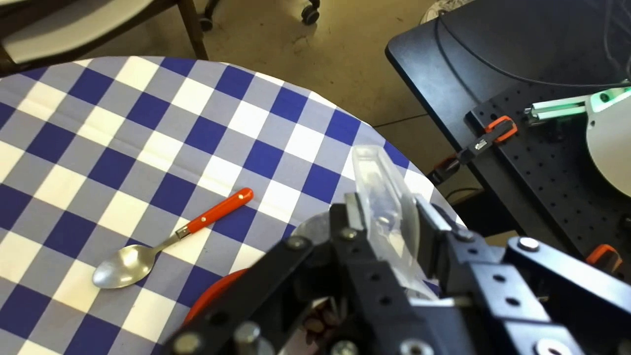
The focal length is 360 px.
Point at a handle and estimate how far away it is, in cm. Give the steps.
Location: (239, 198)
Edges: (188, 230), (252, 191)
Size in pixels = √((252 - 188)² + (230 - 191)²) = 75 px
Real size ≈ 8.9 cm
Depth = focal length × real size / size in pixels = 360 × 8.9 / 75 = 42.7 cm
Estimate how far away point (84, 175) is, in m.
0.45
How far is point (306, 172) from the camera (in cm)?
49.0
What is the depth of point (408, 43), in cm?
59.5
